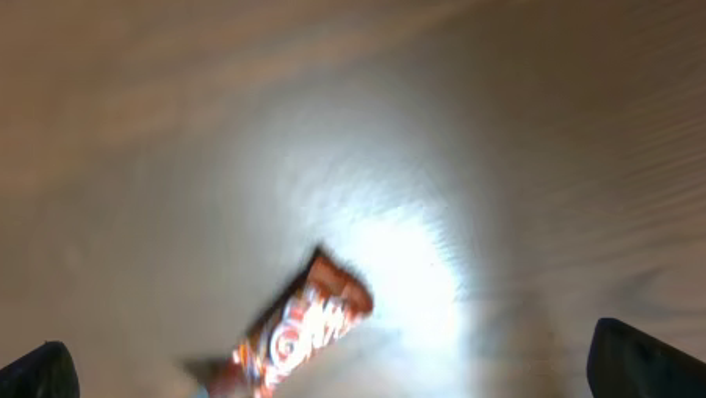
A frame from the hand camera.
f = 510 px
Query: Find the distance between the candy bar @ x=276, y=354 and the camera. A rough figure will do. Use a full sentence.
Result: Looking through the camera, the candy bar @ x=276, y=354 is about 13 in away.
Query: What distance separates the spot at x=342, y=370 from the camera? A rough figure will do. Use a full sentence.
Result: The camera sees the spot at x=342, y=370 at a depth of 14 in.
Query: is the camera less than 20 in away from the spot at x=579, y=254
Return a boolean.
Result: True
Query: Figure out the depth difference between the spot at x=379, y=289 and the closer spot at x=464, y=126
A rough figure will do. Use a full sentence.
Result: Compared with the spot at x=464, y=126, the spot at x=379, y=289 is farther from the lens by 2 in.
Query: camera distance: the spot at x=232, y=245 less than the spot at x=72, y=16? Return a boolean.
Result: False
